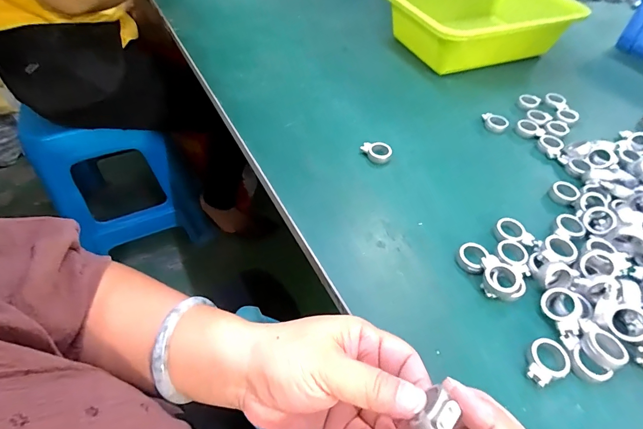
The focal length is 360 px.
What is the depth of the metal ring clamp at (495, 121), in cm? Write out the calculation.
Endpoints: (481, 117), (509, 124)
Physical size ≈ 3.7 cm
Size in pixels = √((509 − 481)² + (124 − 117)²) = 29 px
Depth = focal length × physical size / size in pixels = 360 × 3.7 / 29 = 45.9 cm
